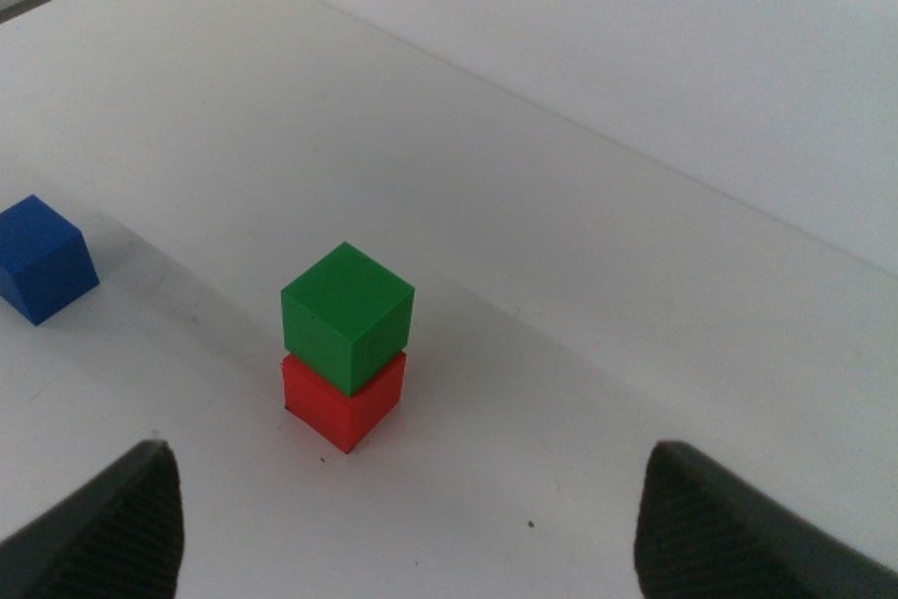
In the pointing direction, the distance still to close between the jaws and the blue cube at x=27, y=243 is 0.339 meters.
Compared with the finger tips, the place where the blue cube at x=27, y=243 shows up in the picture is higher.
